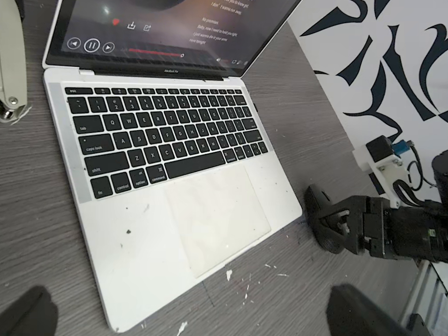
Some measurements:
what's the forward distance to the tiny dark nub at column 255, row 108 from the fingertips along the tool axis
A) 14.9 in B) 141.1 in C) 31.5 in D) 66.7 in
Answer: A)
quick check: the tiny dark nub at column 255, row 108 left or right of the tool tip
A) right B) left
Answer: A)
